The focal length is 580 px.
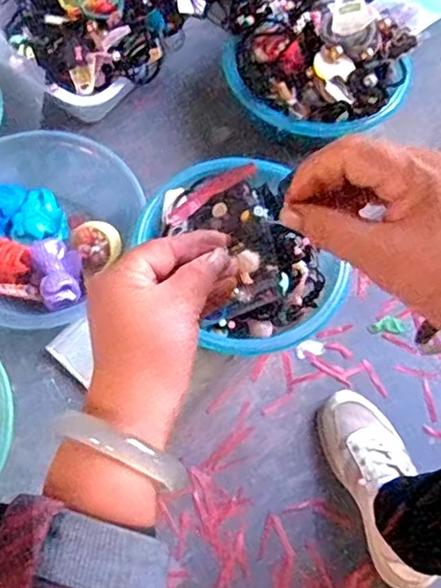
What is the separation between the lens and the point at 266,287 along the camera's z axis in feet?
2.085

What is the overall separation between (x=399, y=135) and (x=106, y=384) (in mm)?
688

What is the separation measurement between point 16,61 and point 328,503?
68.5 centimetres

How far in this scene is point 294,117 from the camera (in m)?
0.705

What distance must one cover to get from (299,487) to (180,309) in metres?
0.562

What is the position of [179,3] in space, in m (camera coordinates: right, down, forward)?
(-0.053, -0.360, 0.721)

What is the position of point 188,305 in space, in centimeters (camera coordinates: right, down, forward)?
(-1.8, 0.6, 31.3)

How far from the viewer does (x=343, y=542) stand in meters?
0.776

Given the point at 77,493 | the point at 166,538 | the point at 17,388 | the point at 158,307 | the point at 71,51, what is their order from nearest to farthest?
the point at 77,493 < the point at 158,307 < the point at 17,388 < the point at 71,51 < the point at 166,538

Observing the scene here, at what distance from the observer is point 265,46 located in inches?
28.39

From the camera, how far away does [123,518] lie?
0.272 m

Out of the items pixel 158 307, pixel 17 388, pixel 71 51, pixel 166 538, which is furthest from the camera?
pixel 166 538

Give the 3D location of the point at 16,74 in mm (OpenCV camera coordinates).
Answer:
(-252, -270, 690)

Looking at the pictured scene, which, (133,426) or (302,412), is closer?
(133,426)

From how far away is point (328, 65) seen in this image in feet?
2.306

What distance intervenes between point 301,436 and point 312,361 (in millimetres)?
109

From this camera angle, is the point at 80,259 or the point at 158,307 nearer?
the point at 158,307

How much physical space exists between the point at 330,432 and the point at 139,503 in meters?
0.559

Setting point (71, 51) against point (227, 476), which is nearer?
point (71, 51)

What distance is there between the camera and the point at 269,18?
2.346 ft

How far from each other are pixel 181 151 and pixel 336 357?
1.205ft

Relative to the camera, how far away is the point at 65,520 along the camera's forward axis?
266 millimetres

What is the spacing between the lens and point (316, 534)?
0.777 metres
